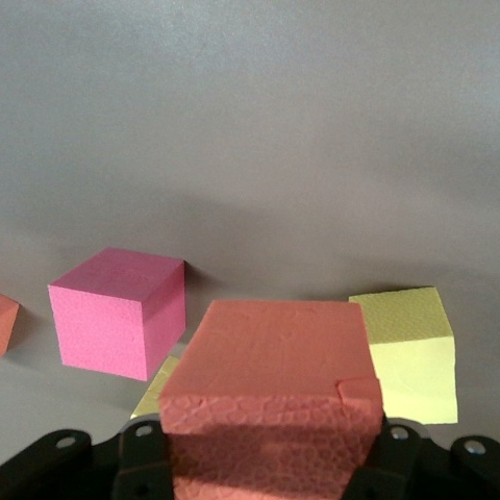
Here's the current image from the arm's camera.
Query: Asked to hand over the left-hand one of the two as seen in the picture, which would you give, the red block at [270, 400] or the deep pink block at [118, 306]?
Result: the deep pink block
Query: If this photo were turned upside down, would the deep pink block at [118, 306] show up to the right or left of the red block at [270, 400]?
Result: right
